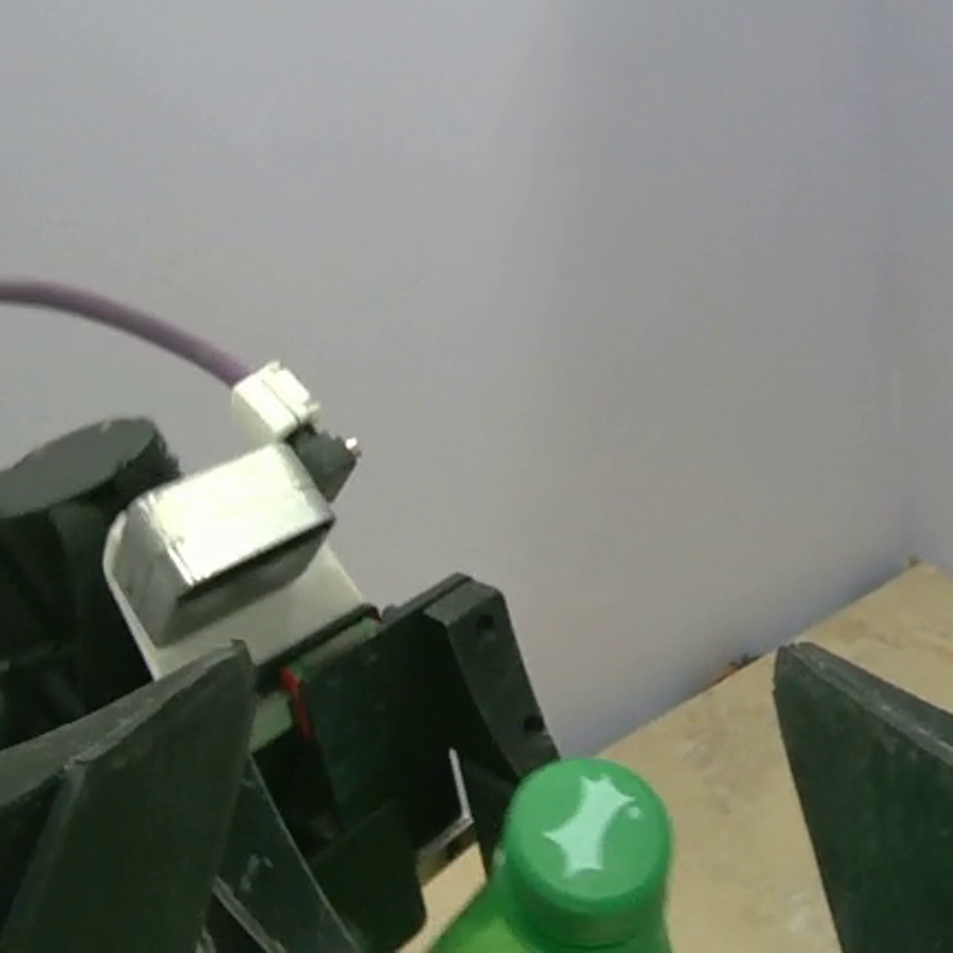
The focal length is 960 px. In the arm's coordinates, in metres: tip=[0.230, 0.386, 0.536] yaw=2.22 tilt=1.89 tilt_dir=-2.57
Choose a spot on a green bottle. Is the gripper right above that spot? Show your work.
Green bottle: pixel (572, 896)
Going straight down, the gripper lands at: (565, 848)
Error right in the image ~ 0.001 m
Error up in the image ~ -0.007 m
Image right, in the arm's axes = (cos(yaw), sin(yaw)) = (cos(2.22), sin(2.22)) = (-0.605, 0.797)
Image up, in the arm's axes = (-sin(yaw), cos(yaw)) = (-0.797, -0.605)
Move = error right * image right + error up * image up = 0.001 * (-0.605, 0.797) + (-0.007) * (-0.797, -0.605) = (0.005, 0.005) m
Goal = tip + move = (0.230, 0.386) + (0.005, 0.005) = (0.235, 0.391) m
Distance to move = sqrt(0.005**2 + 0.005**2) = 0.007 m
Lined up (within 0.02 m)? 0.007 < 0.02, so yes
